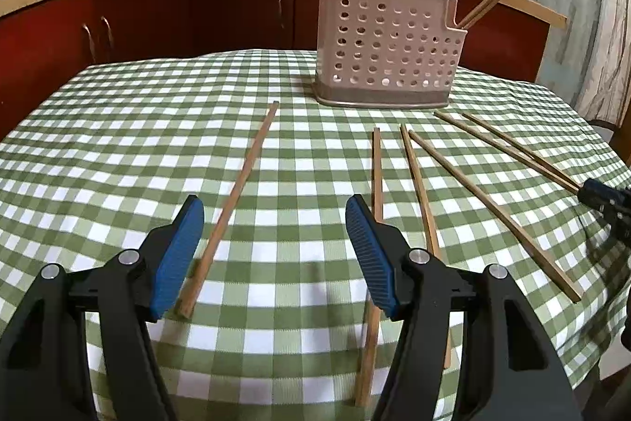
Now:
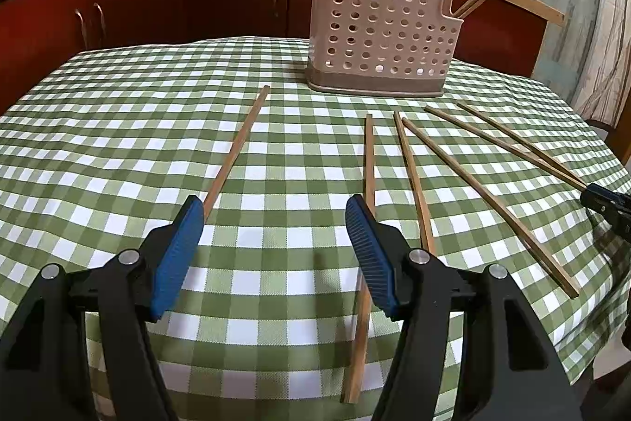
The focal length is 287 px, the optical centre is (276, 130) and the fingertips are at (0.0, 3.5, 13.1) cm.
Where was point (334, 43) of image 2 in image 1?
[341, 58]
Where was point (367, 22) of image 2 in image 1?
[373, 37]
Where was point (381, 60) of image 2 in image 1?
[387, 73]
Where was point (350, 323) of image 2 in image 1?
[360, 332]
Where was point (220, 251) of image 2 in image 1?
[235, 266]
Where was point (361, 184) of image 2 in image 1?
[370, 198]
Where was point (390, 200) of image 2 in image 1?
[398, 212]
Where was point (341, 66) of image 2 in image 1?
[348, 81]
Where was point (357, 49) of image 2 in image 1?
[364, 63]
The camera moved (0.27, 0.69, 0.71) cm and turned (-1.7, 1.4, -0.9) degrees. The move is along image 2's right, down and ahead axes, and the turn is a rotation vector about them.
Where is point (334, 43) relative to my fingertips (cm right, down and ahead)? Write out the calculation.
In image 1: (341, 58)
Lens distortion: small
With the camera's turn undone = (341, 58) rotated by (1.7, -1.4, 0.9) degrees = (335, 50)
Parallax in y = 50 − 43 = 7 px, too small to triangulate
Depth ≈ 28.5 cm
Right of the camera ≈ 6.1 cm
Down from the camera ≈ -9.0 cm
From the fingertips = (right, down, depth) − fingertips = (6.1, -9.0, 28.5) − (0.0, 3.5, 13.1) = (6.1, -12.5, 15.4) cm
Would closing now pinch that exact spot? no
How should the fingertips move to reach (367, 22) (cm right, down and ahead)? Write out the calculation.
In image 1: (373, 37)
Lens distortion: too large to triangulate
Depth ≈ 26.8 cm
Right of the camera ≈ 9.4 cm
Down from the camera ≈ -10.9 cm
From the fingertips = (right, down, depth) − fingertips = (9.4, -10.9, 26.8) − (0.0, 3.5, 13.1) = (9.4, -14.4, 13.7) cm
Would closing now pinch that exact spot? no
